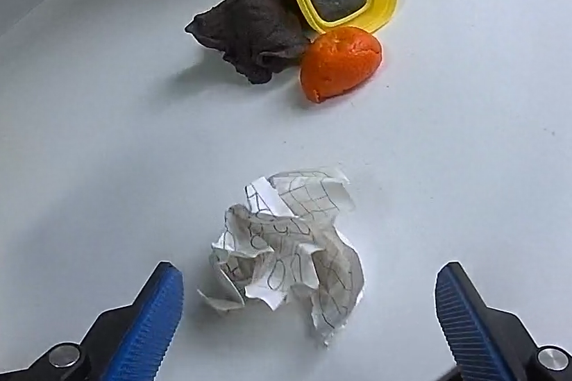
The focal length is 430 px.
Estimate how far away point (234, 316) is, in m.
0.183
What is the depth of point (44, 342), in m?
0.201
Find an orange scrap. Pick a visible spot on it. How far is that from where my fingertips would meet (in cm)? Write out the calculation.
Where the fingertips would meet: pixel (312, 288), depth: about 12.9 cm
Orange scrap: pixel (343, 55), depth: about 22.5 cm
Ahead = object depth - fingertip depth = 22.5 - 12.9 = 9.6 cm
Right of the fingertips: about 1.7 cm
Down from the fingertips: about -9.9 cm
Straight-line distance = sqrt(ahead^2 + right^2 + down^2) = sqrt(9.6^2 + 1.7^2 + (-9.9)^2) = 13.9 cm
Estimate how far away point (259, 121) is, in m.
0.250
